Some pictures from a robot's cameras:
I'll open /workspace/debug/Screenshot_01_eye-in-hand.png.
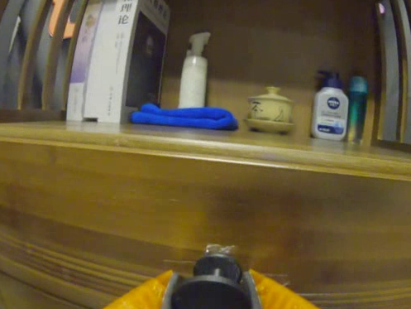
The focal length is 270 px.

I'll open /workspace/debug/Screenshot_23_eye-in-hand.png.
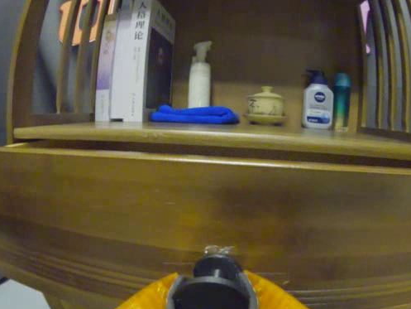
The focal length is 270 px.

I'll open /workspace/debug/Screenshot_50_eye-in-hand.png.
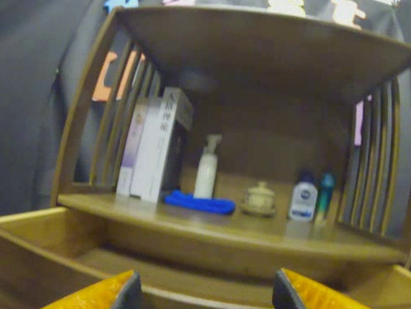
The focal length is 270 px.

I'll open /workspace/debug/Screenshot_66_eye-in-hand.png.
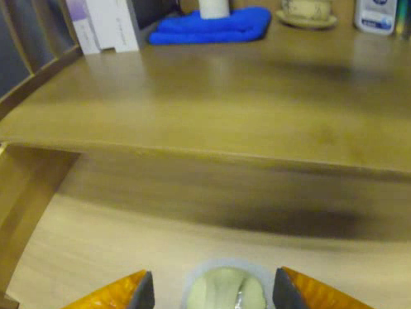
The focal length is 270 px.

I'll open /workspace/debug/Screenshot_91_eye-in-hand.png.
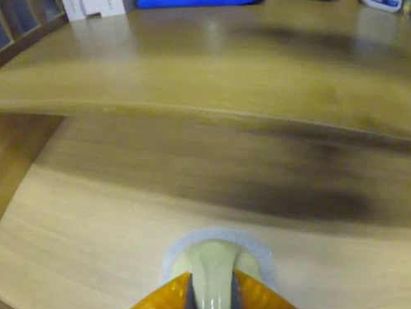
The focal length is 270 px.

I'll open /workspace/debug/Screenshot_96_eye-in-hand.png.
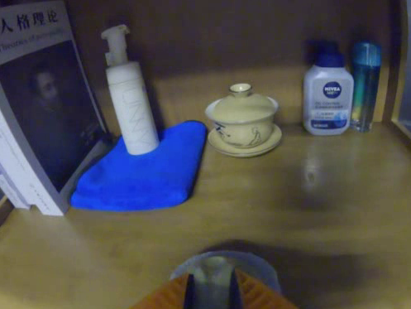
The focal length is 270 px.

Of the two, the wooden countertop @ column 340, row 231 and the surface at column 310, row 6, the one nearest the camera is the wooden countertop @ column 340, row 231.
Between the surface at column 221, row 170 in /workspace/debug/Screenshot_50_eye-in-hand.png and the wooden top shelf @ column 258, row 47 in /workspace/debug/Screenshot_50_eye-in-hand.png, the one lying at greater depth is the surface at column 221, row 170 in /workspace/debug/Screenshot_50_eye-in-hand.png.
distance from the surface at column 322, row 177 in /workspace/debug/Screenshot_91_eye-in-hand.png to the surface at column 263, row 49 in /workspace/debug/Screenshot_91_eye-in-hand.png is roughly 5 inches
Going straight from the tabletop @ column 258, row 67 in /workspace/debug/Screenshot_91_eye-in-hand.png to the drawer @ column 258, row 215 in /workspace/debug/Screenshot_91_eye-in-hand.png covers 5 inches.
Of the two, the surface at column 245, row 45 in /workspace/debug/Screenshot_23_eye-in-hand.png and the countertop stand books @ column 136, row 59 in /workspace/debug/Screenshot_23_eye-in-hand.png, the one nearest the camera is the countertop stand books @ column 136, row 59 in /workspace/debug/Screenshot_23_eye-in-hand.png.
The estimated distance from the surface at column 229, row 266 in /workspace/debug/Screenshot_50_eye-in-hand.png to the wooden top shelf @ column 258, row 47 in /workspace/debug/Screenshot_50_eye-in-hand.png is 19 inches.
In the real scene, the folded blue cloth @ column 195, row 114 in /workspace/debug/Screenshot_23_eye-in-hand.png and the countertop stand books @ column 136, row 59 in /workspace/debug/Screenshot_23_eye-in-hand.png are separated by 6 inches, point to point.
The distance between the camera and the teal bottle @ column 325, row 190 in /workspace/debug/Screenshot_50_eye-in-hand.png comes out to 24 inches.
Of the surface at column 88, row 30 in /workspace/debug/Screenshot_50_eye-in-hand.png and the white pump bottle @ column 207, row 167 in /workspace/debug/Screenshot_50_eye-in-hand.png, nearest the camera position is the white pump bottle @ column 207, row 167 in /workspace/debug/Screenshot_50_eye-in-hand.png.
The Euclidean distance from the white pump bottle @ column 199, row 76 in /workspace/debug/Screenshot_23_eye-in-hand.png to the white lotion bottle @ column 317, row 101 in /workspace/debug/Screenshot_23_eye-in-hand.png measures 10 inches.
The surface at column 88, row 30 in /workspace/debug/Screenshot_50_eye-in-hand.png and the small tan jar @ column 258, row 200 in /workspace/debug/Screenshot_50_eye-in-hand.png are 50 inches apart.
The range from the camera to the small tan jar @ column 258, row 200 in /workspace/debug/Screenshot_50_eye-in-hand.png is 23 inches.
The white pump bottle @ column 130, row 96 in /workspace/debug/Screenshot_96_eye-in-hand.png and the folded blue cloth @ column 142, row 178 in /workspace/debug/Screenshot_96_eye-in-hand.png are 5 inches apart.
